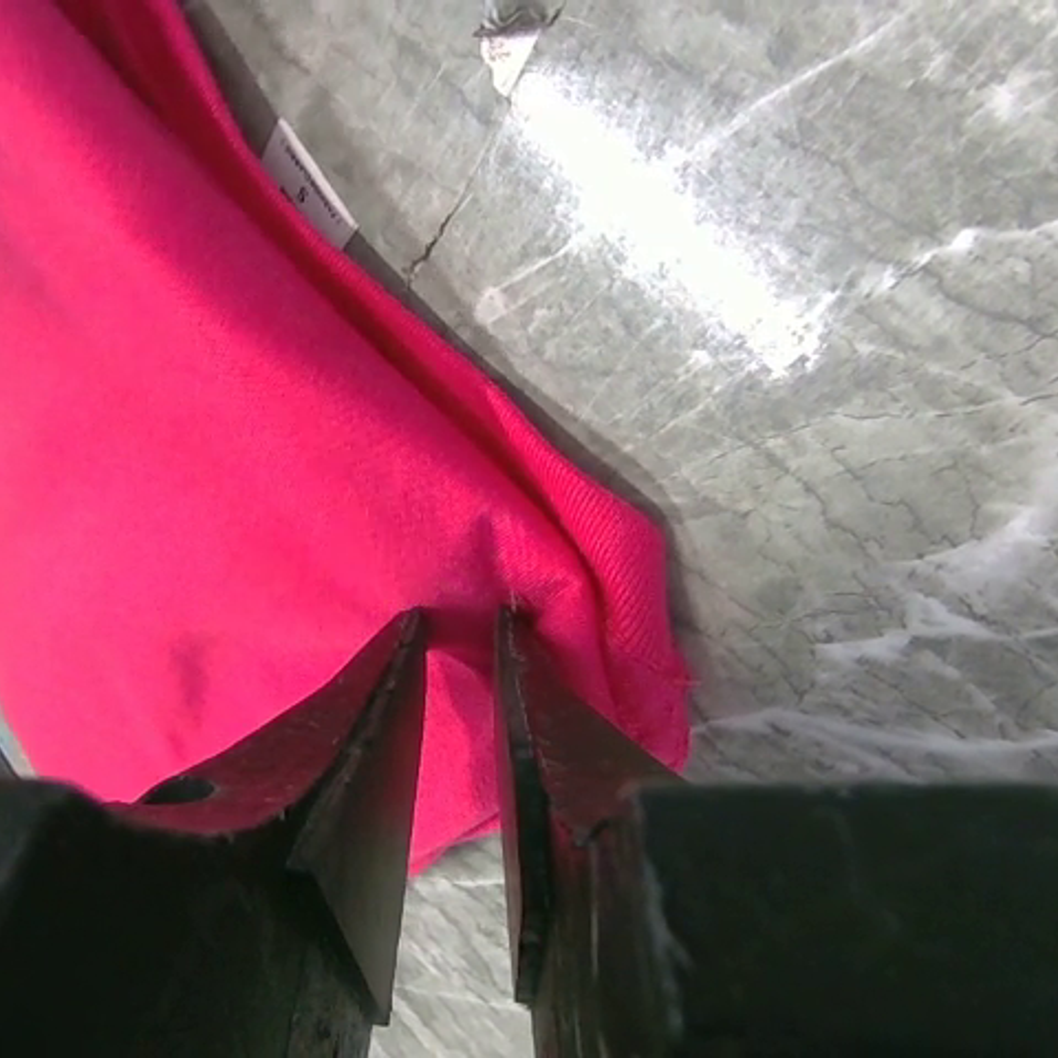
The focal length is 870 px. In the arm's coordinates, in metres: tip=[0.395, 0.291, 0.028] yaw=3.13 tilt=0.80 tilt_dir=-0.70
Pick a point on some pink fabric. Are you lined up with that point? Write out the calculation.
Pink fabric: at (186, 450)
Where the gripper would land, going straight down: (458, 631)
Gap right in the image ≈ -0.069 m
Gap up in the image ≈ 0.020 m
Image right, in the arm's axes = (cos(yaw), sin(yaw)) = (cos(3.13), sin(3.13)) = (-1.000, 0.012)
Image up, in the arm's axes = (-sin(yaw), cos(yaw)) = (-0.012, -1.000)
Move = gap right × image right + gap up × image up = -0.069 × (-1.000, 0.012) + 0.020 × (-0.012, -1.000) = (0.069, -0.021) m
New position = tip + move = (0.395, 0.291) + (0.069, -0.021) = (0.464, 0.270) m
Length of the move = √(0.069² + (-0.021)²) = 0.072 m
Lined up (within 0.02 m)? 0.072 ≥ 0.02, so no
